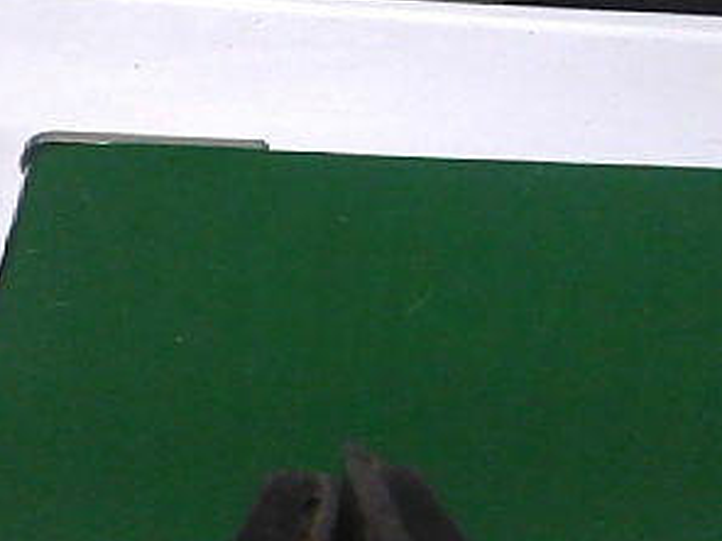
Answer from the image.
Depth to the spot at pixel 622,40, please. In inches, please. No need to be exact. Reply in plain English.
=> Looking through the camera, the spot at pixel 622,40 is about 22 inches away.
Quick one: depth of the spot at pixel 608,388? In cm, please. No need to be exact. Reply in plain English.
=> The spot at pixel 608,388 sits 33 centimeters from the camera.
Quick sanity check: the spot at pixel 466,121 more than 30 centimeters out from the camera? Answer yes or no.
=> Yes.
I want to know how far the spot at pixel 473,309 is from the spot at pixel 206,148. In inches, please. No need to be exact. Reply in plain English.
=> A straight line from the spot at pixel 473,309 to the spot at pixel 206,148 would be 4 inches long.
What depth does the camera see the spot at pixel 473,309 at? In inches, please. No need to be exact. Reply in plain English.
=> Measured from the camera, the spot at pixel 473,309 is 14 inches away.
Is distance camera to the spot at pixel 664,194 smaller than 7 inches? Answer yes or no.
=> No.
